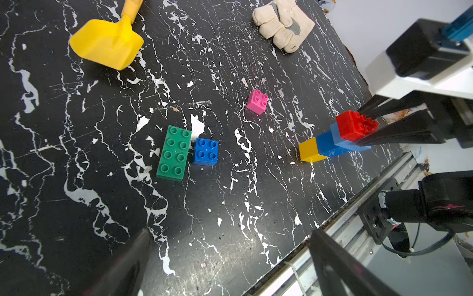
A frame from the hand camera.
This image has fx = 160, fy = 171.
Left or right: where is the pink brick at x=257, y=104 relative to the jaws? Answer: right
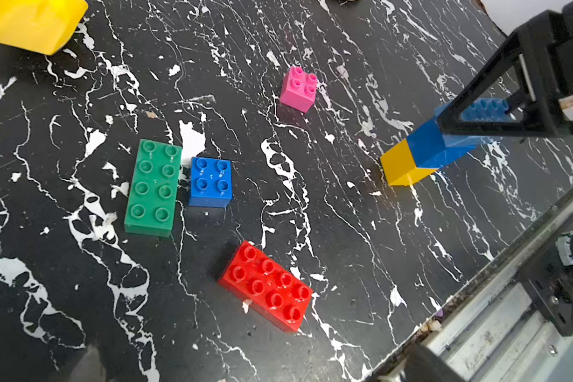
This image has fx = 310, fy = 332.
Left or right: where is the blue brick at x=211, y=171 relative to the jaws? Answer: left
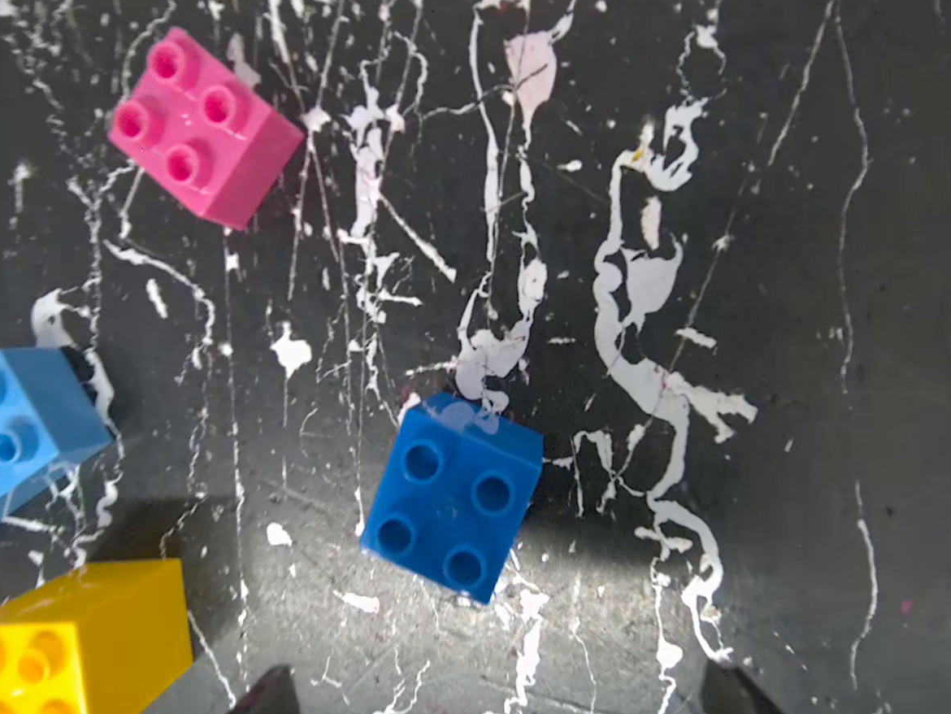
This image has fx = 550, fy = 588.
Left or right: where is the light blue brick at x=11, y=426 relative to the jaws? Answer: left
